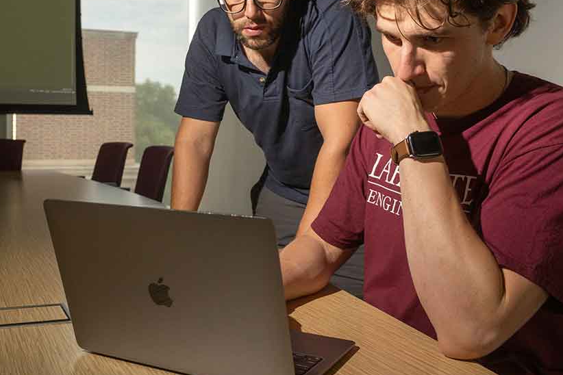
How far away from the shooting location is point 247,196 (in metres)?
5.79

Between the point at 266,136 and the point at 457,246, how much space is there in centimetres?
142

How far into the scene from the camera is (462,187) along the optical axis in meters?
1.19

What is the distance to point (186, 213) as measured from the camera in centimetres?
75

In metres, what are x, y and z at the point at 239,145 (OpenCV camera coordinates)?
(-0.39, -0.39, 5.95)

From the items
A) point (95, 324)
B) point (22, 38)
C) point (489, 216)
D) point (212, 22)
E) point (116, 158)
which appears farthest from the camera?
point (22, 38)

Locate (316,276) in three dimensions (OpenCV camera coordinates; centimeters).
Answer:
(6, 17, 129)

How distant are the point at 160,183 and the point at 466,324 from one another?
2.68m

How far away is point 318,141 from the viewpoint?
2.31m

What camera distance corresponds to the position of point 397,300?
130cm

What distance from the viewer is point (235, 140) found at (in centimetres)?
604

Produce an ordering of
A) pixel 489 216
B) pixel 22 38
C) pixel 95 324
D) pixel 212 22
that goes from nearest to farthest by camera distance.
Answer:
1. pixel 95 324
2. pixel 489 216
3. pixel 212 22
4. pixel 22 38

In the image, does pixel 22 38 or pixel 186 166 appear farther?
pixel 22 38

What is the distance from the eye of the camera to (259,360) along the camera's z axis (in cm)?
79

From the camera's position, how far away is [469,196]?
1.18 m

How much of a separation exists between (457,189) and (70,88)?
5.20 m

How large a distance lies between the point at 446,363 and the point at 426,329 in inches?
12.2

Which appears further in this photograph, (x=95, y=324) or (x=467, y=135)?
(x=467, y=135)

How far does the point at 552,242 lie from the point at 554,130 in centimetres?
19

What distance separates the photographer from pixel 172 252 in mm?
792

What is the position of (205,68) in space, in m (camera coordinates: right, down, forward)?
(-0.29, -0.45, 2.41)

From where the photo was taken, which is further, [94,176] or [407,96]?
[94,176]

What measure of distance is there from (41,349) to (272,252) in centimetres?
43
